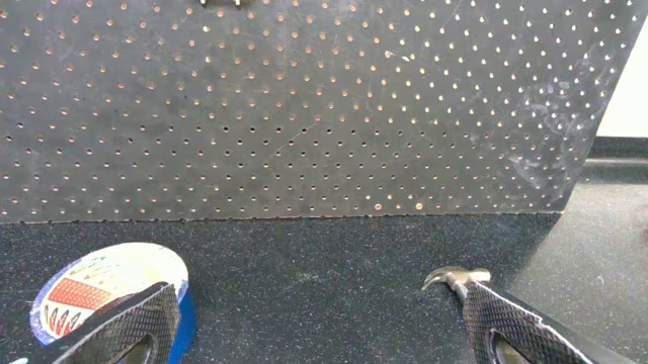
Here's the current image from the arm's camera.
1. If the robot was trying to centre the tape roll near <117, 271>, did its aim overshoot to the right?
Yes
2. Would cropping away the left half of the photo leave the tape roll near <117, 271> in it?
No
